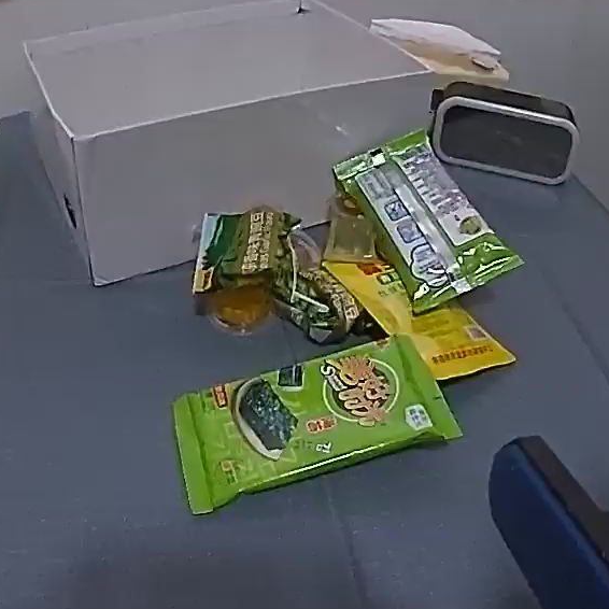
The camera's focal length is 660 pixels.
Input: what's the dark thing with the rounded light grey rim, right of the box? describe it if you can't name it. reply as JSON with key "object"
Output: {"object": "small dark device with a rounded light grey frame"}
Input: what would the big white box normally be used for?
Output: It's normally used for holding or storing things.
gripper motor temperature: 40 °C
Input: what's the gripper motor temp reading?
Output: The gripper motor is at 40 °C.
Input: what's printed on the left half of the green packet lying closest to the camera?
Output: It has a picture of dark green sheets that look like seaweed.
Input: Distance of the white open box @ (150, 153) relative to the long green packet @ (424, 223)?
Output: Around 19.1 cm.
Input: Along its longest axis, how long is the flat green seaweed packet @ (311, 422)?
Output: Around 15.2 cm.
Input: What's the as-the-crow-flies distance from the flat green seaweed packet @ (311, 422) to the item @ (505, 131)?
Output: Around 36.3 cm.
